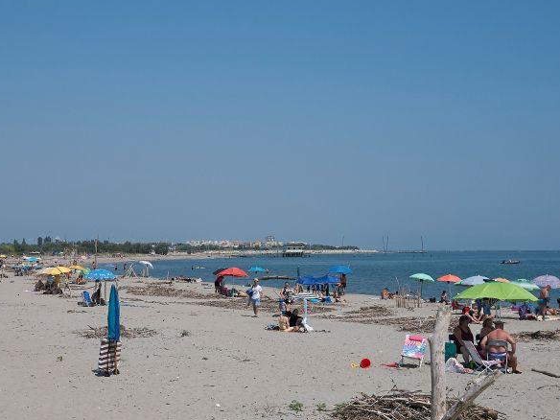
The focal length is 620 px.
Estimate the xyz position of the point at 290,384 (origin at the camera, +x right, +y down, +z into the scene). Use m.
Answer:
(0.18, 3.29, 11.53)

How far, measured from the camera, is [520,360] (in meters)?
15.0

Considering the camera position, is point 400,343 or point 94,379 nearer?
point 94,379

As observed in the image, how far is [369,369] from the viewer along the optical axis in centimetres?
1317

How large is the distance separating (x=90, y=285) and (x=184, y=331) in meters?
28.8

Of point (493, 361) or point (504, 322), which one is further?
point (504, 322)

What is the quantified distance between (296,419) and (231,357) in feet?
18.5

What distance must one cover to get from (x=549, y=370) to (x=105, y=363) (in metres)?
9.31

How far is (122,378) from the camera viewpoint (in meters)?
11.6

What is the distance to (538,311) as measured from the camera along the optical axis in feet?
84.6

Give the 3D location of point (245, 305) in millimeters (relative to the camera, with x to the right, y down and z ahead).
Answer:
(-1800, 4873, 31112)

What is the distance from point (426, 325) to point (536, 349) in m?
5.39

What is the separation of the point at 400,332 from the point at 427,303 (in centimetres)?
1345

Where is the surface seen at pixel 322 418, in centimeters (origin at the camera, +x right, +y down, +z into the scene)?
(62, 307, 899)

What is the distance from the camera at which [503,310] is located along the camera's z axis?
29.9m

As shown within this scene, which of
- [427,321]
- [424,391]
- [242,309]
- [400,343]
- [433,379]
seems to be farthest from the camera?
[242,309]

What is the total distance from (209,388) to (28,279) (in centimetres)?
4428

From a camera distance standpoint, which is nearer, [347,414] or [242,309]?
[347,414]

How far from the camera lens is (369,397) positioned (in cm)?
960

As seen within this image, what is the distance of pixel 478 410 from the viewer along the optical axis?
9.00 meters

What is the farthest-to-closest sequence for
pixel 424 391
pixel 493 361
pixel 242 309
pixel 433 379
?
pixel 242 309, pixel 493 361, pixel 424 391, pixel 433 379

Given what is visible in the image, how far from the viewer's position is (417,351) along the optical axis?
43.9 ft

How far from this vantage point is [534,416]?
946cm
